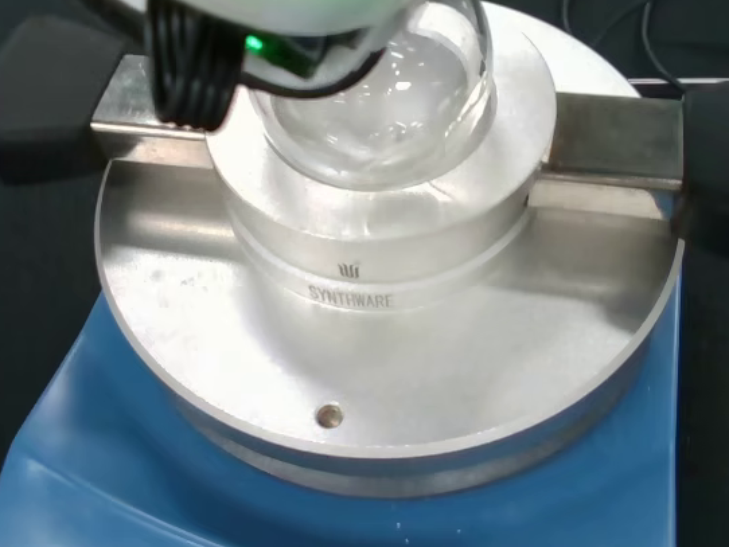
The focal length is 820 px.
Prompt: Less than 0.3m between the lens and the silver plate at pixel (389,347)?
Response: yep

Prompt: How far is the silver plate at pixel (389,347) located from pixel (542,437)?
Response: It comes to 0.038m.

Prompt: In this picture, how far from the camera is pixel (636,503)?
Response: The depth is 0.192m.

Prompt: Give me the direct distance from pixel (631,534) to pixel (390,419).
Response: I'd say 0.063m.

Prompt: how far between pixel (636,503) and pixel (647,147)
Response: My estimate is 0.081m.

